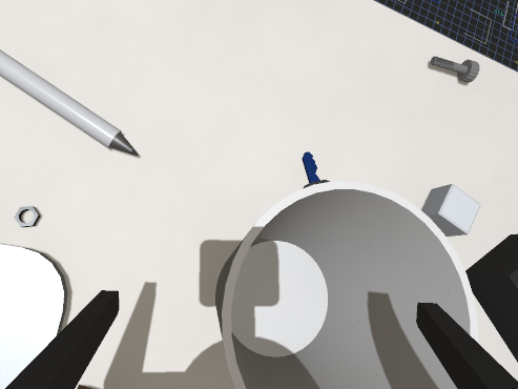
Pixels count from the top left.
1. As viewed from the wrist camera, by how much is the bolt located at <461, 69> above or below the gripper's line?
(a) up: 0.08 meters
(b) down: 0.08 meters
a
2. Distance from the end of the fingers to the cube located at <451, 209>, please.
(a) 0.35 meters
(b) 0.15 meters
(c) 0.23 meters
b
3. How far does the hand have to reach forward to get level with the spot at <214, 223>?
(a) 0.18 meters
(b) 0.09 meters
b
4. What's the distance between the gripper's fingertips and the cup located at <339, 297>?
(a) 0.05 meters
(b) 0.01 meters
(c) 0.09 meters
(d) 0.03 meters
c
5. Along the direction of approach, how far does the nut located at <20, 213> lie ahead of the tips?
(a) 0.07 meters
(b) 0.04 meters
a
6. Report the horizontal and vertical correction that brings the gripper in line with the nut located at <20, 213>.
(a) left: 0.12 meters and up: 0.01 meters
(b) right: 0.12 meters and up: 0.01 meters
a
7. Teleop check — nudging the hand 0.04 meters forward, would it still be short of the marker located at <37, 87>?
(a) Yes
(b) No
a
